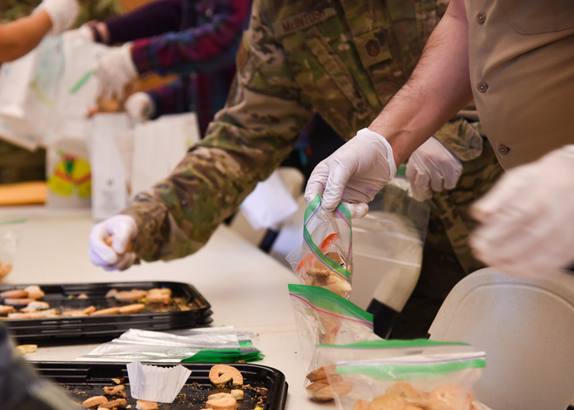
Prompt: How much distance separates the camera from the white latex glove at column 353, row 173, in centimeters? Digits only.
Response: 100.4

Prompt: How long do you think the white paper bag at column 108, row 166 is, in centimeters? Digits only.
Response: 28.8

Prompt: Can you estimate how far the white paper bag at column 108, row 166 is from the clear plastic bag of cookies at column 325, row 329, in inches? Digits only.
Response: 55.6

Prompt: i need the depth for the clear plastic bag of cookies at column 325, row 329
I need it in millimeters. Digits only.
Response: 904

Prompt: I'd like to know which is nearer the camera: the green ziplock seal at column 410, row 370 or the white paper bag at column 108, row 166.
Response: green ziplock seal

